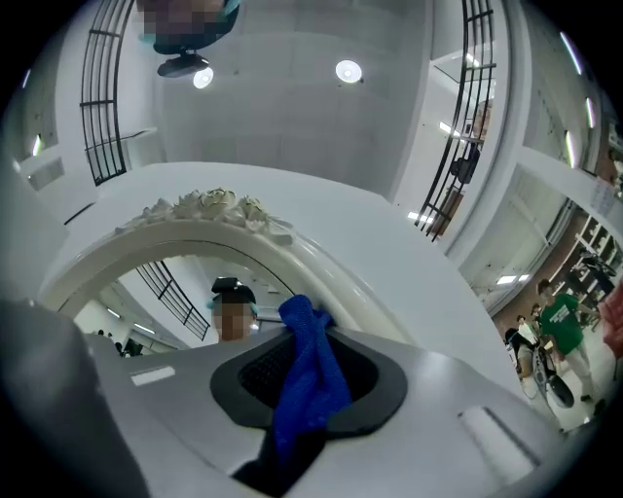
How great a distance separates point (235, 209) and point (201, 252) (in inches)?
3.52

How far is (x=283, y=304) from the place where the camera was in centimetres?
10.7

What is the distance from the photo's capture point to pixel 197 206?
18.3 centimetres

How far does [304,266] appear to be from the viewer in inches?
5.16

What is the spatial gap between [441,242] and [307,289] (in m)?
2.721

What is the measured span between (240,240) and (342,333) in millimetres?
152

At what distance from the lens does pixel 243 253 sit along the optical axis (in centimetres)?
18.1

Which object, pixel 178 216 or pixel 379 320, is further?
pixel 178 216

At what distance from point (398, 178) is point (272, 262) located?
454.0cm

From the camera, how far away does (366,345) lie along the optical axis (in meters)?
0.074

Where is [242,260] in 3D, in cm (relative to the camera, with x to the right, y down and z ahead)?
(-9.0, 1.1, 18.5)

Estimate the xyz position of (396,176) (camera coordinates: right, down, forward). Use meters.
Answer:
(2.309, -2.028, 3.375)

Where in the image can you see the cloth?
(311, 381)

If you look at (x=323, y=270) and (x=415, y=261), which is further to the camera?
(x=415, y=261)

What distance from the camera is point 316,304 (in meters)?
0.115

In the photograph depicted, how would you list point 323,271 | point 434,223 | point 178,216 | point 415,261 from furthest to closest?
point 434,223 → point 415,261 → point 178,216 → point 323,271

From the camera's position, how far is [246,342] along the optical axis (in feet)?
0.238

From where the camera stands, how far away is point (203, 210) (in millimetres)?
182
